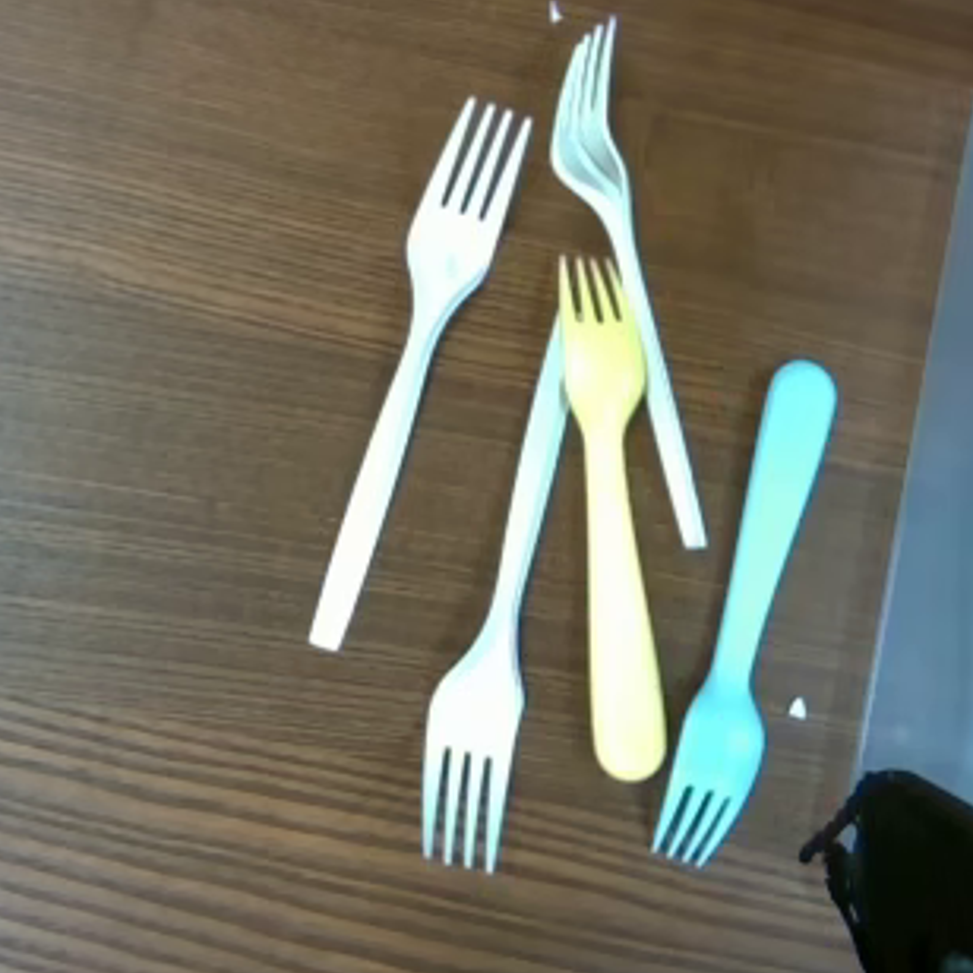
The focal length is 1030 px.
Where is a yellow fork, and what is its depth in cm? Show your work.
Pixel: (598, 323)
Edges: (597, 264), (627, 779)
Size in the image = √((627 - 597)² + (779 - 264)²) = 516 px
True size ≈ 15.5 cm
Distance = focal length × true size / size in the image = 1030 × 15.5 / 516 = 30.9 cm
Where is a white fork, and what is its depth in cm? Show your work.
Pixel: (456, 222)
Edges: (317, 646), (496, 109)
Size in the image = √((496 - 317)² + (646 - 109)²) = 566 px
True size ≈ 17.6 cm
Distance = focal length × true size / size in the image = 1030 × 17.6 / 566 = 32.0 cm
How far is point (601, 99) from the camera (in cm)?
32.7
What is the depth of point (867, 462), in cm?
32.0
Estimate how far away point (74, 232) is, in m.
0.310
